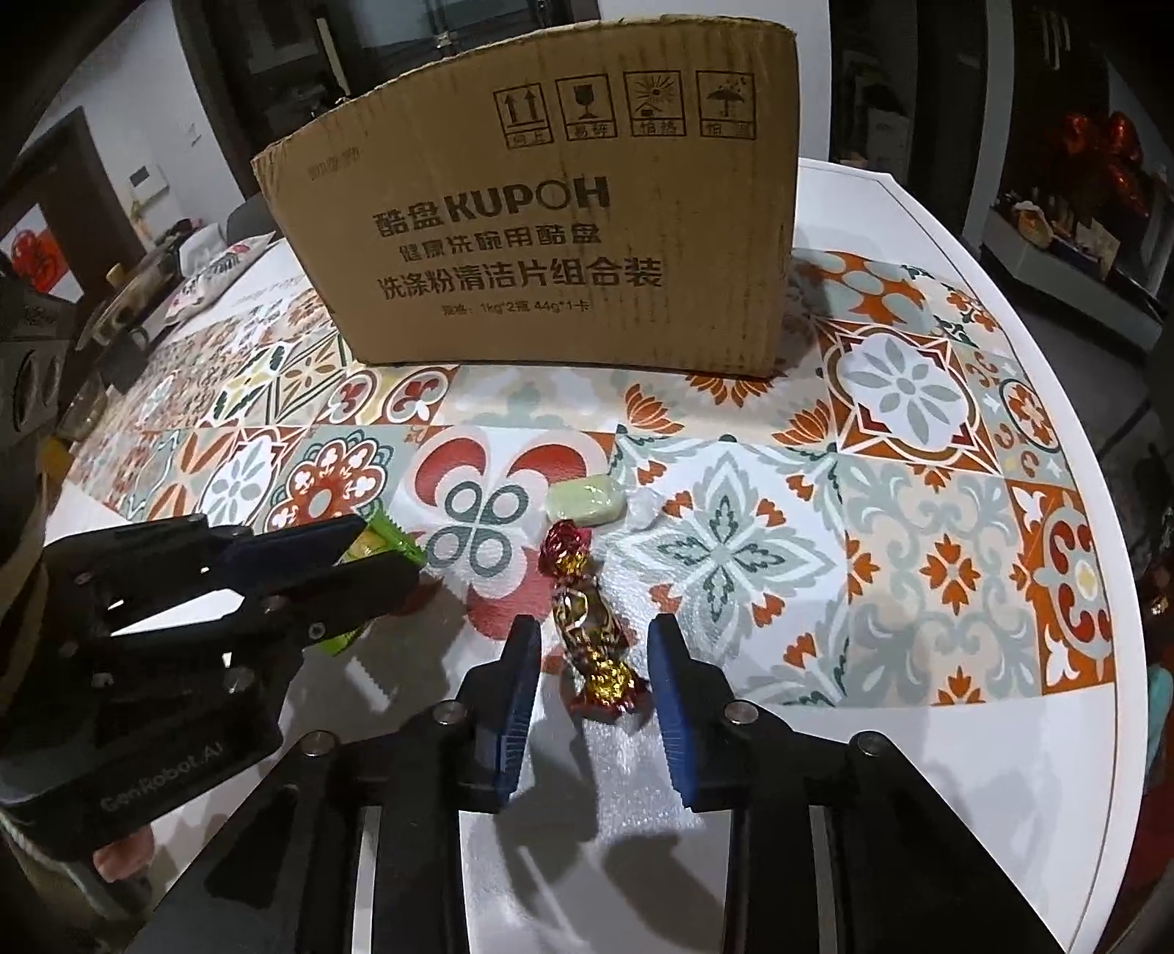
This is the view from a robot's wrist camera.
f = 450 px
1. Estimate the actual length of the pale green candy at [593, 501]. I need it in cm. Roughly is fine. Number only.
3
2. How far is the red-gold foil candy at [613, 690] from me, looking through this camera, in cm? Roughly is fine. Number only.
12
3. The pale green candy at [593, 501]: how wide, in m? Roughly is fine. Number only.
0.02
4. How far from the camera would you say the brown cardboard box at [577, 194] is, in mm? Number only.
131
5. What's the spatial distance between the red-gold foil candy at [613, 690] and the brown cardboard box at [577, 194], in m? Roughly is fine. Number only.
0.16
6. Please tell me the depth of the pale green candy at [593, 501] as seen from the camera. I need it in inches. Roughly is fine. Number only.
6
